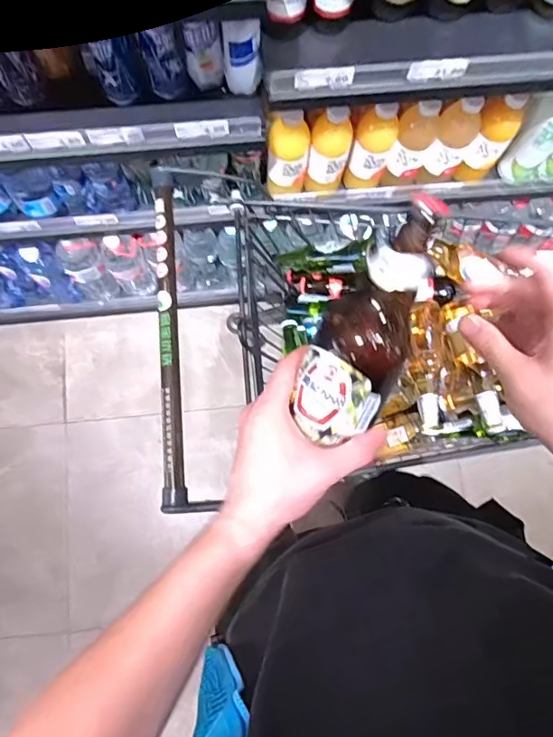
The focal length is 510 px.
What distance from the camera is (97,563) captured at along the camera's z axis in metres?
1.46

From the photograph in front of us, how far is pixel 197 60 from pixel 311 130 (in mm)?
237

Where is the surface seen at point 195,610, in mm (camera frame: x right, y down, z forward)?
(-58, 173, 361)

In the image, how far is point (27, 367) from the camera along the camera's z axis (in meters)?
1.54

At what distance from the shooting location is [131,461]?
1539mm

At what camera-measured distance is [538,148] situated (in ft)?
3.43

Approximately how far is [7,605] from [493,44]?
6.065 ft

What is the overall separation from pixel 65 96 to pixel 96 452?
0.97m

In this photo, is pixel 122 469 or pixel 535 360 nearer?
pixel 535 360

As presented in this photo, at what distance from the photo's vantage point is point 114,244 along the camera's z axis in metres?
1.17

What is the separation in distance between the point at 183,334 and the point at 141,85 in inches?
30.82

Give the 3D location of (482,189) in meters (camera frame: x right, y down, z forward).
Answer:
(0.472, -0.412, 1.161)

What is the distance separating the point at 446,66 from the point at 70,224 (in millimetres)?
800

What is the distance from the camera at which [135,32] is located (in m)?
0.76

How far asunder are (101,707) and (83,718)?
12 millimetres

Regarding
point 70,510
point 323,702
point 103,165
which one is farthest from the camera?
point 70,510

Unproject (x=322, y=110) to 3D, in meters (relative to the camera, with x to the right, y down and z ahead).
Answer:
(0.083, -0.470, 0.921)

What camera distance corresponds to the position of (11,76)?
2.680ft

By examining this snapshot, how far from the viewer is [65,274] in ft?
4.21

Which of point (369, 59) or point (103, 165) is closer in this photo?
point (369, 59)

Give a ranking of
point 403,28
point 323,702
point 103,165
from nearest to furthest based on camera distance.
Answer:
point 323,702
point 403,28
point 103,165

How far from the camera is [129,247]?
3.935 ft

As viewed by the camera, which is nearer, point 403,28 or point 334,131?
point 403,28
